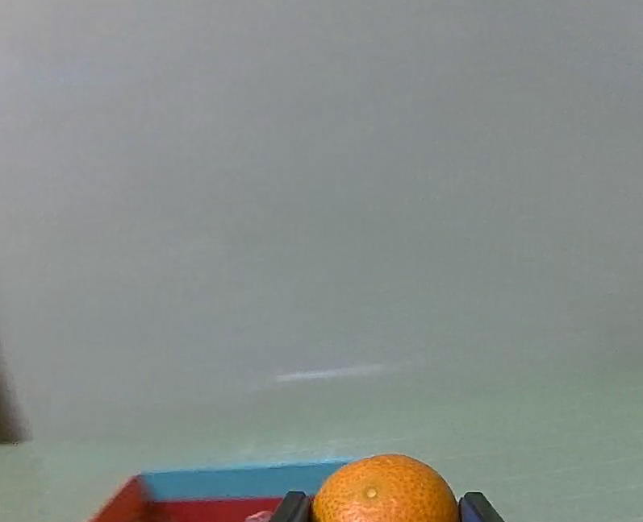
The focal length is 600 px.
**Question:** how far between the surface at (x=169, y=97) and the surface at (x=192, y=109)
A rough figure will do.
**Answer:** It's about 3 cm.

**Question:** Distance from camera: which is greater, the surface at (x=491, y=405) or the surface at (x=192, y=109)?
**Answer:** Looks like the surface at (x=192, y=109).

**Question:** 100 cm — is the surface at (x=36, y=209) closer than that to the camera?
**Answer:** Yes

